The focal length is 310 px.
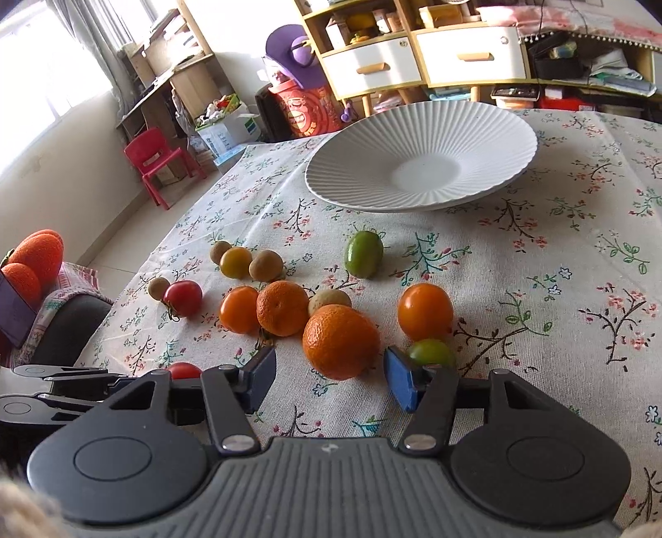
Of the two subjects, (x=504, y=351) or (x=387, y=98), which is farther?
(x=387, y=98)

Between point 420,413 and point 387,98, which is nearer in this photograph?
point 420,413

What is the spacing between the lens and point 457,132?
0.862ft

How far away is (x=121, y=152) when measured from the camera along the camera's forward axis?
6.069 ft

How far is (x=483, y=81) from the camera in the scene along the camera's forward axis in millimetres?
787

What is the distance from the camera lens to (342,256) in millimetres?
239

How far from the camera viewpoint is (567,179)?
0.621ft

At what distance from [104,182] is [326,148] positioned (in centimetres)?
235.7

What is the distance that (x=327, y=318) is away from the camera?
0.501 feet

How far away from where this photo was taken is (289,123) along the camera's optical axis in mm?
1355

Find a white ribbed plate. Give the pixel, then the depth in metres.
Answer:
(488, 123), 0.238 metres

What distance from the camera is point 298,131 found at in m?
1.33

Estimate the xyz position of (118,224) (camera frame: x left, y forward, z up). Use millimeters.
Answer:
(1587, 1918, 435)

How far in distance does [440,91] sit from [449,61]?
0.17 meters

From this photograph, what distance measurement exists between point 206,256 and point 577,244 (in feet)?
1.15

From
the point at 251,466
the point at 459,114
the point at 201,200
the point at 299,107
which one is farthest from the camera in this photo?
the point at 299,107

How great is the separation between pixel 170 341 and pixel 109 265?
1696 millimetres

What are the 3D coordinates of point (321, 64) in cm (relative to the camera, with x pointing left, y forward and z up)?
(3.0, 106.4, 91.3)

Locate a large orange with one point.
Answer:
(341, 341)

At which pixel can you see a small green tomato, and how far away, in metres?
(430, 352), 0.136 metres
